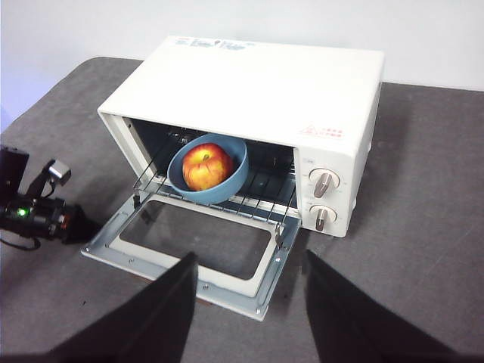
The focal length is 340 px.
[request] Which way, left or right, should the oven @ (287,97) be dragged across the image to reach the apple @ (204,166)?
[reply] left
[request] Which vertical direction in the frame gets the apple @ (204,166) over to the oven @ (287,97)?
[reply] up
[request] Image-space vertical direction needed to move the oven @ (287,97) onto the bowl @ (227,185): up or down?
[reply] down
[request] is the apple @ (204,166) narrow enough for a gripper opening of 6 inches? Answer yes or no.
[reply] yes
